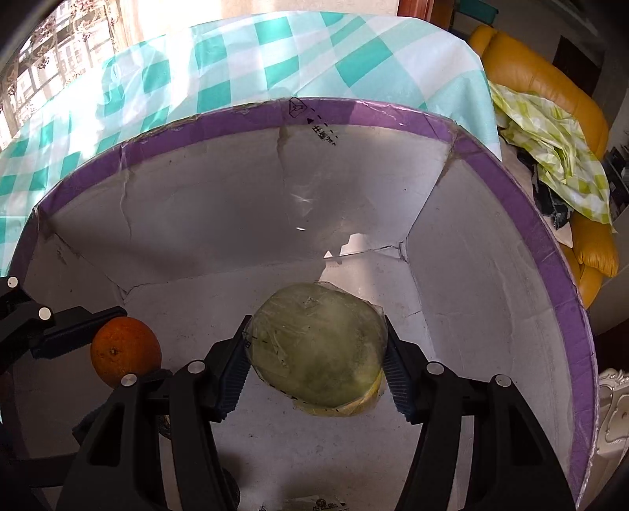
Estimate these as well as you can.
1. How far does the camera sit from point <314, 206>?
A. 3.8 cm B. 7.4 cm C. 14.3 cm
C
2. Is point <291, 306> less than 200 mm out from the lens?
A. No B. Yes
B
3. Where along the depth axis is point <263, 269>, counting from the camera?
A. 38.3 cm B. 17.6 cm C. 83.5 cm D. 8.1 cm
B
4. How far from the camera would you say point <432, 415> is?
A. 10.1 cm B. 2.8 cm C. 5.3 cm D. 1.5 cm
C
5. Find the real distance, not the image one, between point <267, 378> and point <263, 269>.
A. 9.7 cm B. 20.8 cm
A
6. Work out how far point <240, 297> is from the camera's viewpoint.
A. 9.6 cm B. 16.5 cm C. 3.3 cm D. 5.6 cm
B
